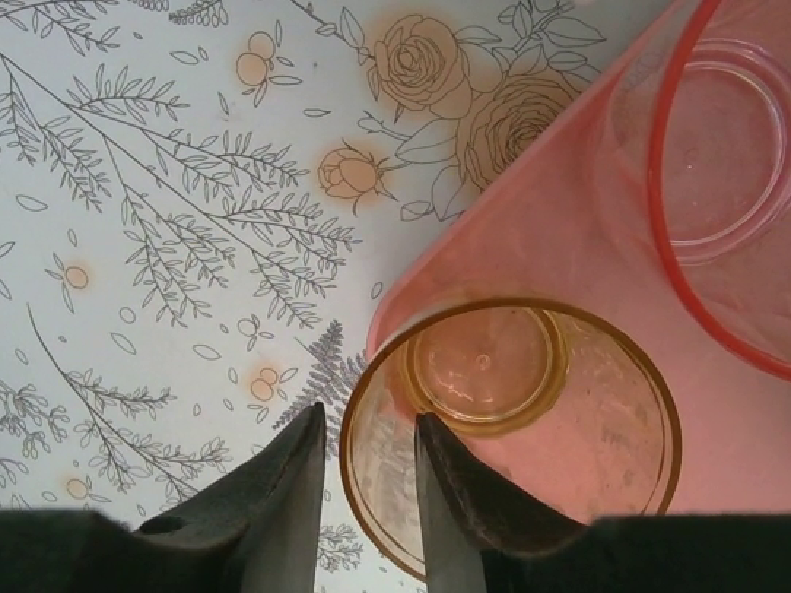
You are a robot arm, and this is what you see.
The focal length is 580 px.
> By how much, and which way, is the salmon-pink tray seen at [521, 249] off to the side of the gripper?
Right by 49 millimeters.
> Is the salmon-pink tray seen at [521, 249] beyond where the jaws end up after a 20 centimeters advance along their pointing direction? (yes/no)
No.
